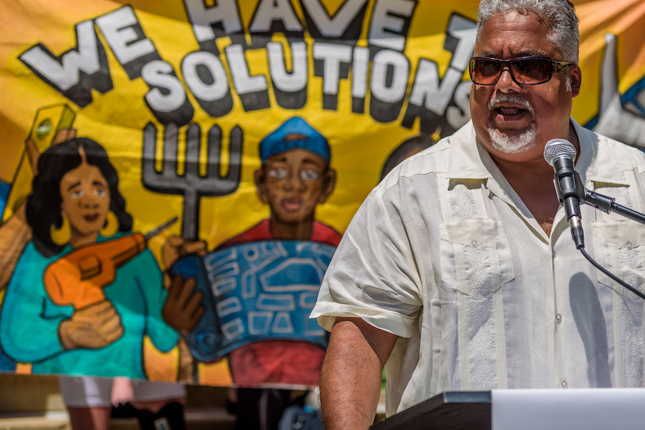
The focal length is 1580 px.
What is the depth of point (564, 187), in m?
3.564
